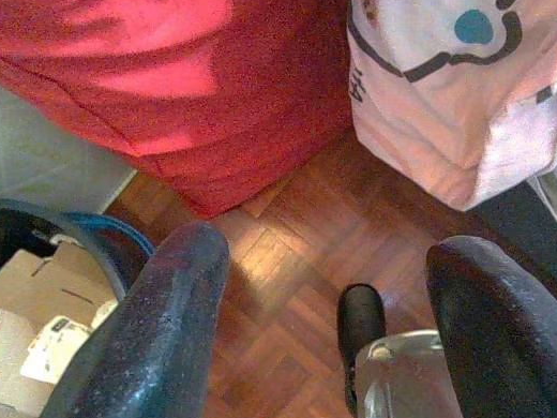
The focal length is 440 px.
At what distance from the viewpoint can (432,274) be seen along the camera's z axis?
0.100 m

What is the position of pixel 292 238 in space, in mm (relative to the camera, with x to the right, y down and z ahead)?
(22, 46, 665)

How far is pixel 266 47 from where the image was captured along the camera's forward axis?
39.3 cm

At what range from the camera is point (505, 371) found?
0.066 metres

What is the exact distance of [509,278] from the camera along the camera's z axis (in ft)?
0.243

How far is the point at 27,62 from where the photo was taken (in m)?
0.286

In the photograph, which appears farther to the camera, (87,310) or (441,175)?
(87,310)

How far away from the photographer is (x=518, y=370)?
62 mm

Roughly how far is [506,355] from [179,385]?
0.051 metres

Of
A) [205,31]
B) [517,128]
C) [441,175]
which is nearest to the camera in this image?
[517,128]

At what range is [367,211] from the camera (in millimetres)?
653

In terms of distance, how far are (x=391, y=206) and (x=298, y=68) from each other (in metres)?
0.287

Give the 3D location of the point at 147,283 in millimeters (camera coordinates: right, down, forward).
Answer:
(-22, 12, 71)

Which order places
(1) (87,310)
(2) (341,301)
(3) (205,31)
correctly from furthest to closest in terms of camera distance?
(2) (341,301) → (1) (87,310) → (3) (205,31)

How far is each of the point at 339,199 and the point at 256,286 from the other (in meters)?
0.184

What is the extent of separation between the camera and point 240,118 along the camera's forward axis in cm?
44.3

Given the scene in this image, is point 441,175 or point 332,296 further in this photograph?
point 332,296

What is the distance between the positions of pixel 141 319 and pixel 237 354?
24.65 inches

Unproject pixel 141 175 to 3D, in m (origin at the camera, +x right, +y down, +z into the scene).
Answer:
(-0.220, -0.054, 0.702)

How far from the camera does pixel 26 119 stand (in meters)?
0.461

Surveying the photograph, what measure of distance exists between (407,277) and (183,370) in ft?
2.004

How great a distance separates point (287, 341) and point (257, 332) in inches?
1.88
